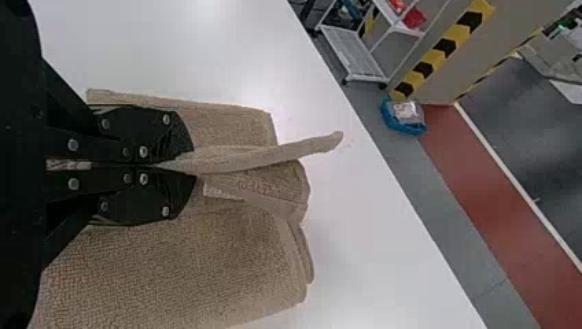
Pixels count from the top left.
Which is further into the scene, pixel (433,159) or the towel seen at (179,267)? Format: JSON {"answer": "pixel (433,159)"}
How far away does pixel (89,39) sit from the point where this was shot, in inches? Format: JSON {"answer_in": 12.8}
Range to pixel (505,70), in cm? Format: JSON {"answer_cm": 419.7}
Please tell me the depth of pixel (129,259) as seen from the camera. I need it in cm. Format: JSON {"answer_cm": 21.1}
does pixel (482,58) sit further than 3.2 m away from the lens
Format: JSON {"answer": false}
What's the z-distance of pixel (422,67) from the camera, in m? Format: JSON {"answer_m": 2.044}
